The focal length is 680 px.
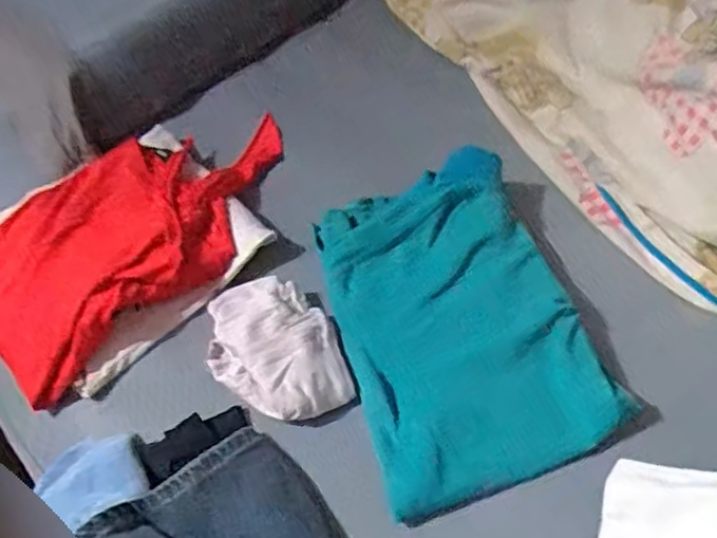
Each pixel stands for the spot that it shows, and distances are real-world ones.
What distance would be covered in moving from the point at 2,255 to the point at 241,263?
0.265 metres

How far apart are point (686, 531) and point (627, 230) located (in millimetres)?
322

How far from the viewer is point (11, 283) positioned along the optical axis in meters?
0.742

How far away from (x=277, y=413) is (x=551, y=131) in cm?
44.8

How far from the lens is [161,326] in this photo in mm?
666

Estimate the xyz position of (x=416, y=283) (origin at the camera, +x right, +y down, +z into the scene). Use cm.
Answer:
(5.6, 1.4, 65.8)

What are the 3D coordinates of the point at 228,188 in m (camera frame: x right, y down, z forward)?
(-0.145, -0.090, 0.775)

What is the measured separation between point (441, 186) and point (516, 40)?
0.894 ft

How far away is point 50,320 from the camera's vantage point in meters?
0.746

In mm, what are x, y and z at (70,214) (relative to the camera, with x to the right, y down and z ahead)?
(-298, -57, 728)

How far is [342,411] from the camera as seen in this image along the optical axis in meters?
0.600

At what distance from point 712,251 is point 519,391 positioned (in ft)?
0.834

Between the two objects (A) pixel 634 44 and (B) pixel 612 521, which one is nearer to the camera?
(B) pixel 612 521

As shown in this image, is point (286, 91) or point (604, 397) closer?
point (604, 397)

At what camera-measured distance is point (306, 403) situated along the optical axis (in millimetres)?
593

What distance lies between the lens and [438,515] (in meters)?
0.542

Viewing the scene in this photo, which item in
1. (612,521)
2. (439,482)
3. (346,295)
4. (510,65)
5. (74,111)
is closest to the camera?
(612,521)

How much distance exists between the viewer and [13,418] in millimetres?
646

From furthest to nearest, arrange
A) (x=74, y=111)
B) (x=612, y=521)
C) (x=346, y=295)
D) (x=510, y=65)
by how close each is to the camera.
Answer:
(x=74, y=111), (x=510, y=65), (x=346, y=295), (x=612, y=521)

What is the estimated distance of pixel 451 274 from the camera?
2.156 ft

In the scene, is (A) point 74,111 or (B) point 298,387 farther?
(A) point 74,111

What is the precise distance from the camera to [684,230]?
65.3cm

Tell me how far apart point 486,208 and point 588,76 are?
22.9 centimetres
